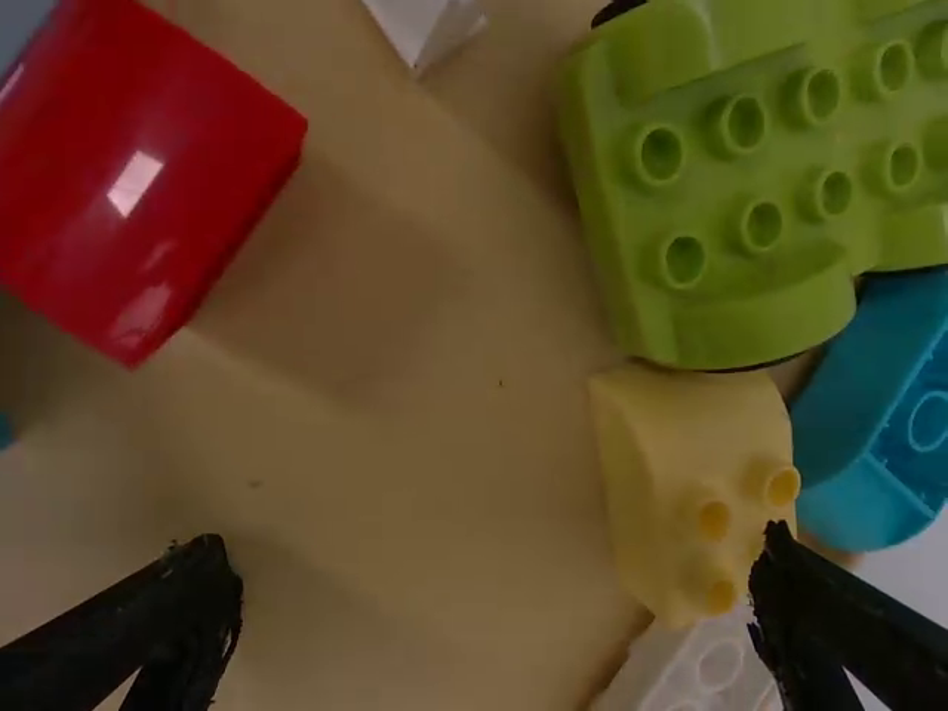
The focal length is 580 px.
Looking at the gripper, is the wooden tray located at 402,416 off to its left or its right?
Left.
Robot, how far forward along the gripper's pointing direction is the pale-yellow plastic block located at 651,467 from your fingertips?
1.3 cm.
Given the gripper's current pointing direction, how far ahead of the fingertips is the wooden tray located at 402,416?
1.9 cm.
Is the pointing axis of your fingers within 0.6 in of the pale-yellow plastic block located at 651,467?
No.
